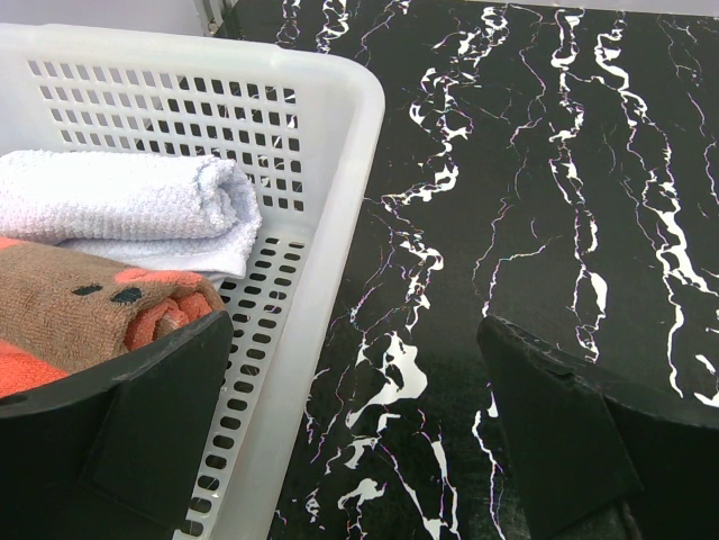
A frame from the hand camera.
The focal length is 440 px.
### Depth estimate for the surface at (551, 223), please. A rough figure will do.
approx. 29 cm

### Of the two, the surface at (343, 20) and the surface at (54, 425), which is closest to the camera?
the surface at (54, 425)

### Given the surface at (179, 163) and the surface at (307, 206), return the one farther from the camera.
the surface at (307, 206)

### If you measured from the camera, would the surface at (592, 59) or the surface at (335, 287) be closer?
the surface at (335, 287)

